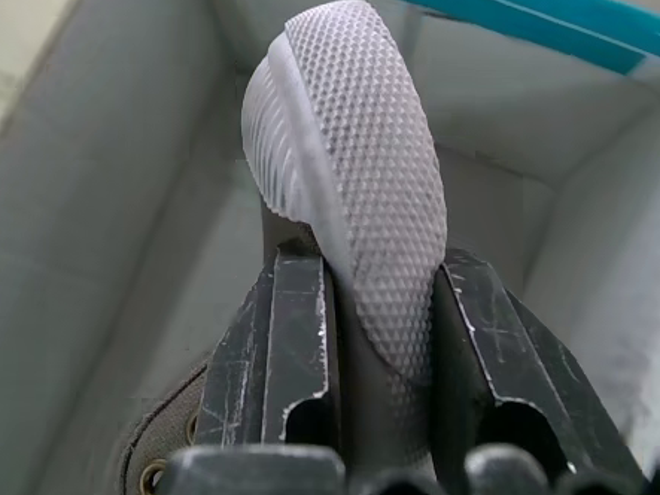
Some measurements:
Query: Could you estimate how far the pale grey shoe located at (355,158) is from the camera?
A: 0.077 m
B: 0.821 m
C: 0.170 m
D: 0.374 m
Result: A
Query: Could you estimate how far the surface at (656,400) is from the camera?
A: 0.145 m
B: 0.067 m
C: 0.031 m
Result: A
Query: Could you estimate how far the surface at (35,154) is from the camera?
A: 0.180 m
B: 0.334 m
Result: A
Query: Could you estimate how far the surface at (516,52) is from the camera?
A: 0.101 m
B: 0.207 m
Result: B
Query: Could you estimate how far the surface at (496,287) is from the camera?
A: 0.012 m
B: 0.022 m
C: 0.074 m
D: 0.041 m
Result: C
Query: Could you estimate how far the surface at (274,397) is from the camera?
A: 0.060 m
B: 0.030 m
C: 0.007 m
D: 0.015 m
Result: A
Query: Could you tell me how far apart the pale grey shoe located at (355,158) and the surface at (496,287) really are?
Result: 0.024 m.
